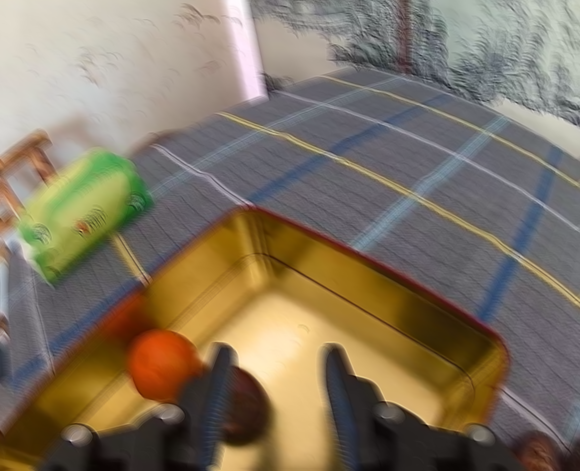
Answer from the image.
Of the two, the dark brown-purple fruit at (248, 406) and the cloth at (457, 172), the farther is the cloth.
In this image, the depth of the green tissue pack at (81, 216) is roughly 23.1 cm.
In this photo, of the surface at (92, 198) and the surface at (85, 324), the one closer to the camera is the surface at (85, 324).
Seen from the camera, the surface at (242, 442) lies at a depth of 13.6 cm.
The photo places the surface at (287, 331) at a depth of 18.3 cm.
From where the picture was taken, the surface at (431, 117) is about 38.4 cm away.
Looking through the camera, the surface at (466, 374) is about 14.1 cm away.
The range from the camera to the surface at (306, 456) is 12.9 cm.
